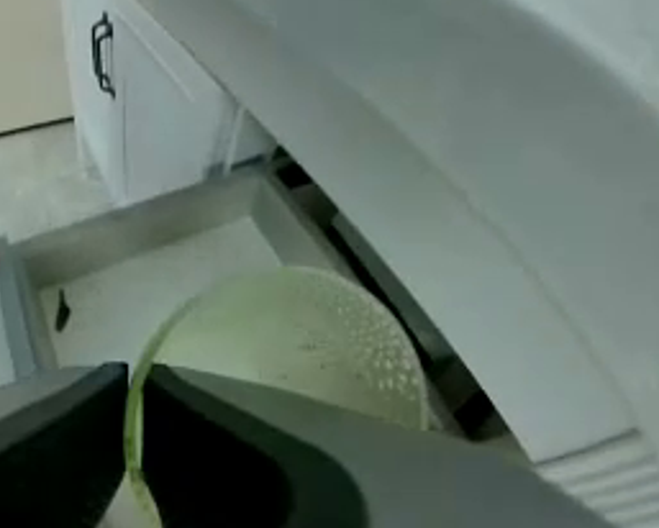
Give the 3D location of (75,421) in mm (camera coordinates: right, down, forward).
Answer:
(-53, 39, 75)

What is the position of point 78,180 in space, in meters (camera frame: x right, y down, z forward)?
(-0.677, -0.215, 0.895)

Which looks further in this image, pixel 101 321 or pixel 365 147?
pixel 101 321

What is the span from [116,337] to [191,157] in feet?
0.624

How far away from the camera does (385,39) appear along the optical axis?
12.3 cm

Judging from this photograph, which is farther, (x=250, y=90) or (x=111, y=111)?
(x=111, y=111)

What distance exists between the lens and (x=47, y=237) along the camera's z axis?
0.231 meters

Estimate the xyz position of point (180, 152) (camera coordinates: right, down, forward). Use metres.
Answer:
(-0.150, -0.116, 0.377)

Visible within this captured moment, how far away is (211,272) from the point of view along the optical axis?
0.330m

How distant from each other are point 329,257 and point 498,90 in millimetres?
213

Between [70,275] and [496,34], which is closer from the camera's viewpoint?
[496,34]

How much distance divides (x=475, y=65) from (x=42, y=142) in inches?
48.67

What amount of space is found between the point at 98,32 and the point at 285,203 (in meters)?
0.405

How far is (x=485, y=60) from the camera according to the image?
0.339 ft

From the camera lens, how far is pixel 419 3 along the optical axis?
0.348ft

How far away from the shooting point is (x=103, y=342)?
268mm

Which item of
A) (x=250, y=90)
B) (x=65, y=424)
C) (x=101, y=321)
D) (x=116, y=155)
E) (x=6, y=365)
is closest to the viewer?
(x=65, y=424)

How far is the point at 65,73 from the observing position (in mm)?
863

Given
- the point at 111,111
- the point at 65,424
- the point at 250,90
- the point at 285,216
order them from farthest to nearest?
the point at 111,111 → the point at 285,216 → the point at 250,90 → the point at 65,424

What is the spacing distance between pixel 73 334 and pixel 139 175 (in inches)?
13.32

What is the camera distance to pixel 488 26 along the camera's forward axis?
9.7 cm

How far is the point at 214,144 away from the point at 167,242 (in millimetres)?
97

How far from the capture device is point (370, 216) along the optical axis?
218mm
